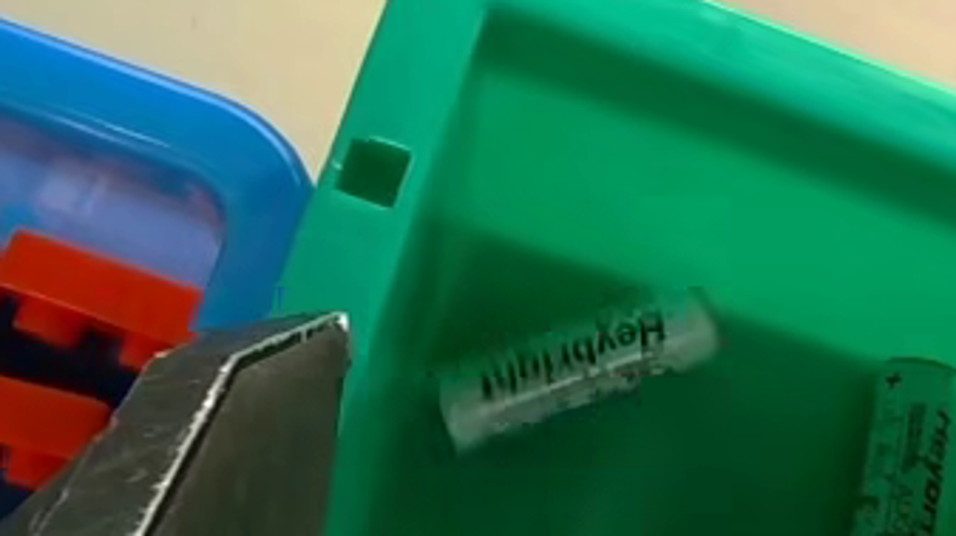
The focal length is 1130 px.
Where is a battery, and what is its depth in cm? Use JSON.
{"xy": [568, 367], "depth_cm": 18.9}
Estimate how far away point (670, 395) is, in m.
0.201
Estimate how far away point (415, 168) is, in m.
0.130
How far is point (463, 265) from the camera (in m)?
0.190
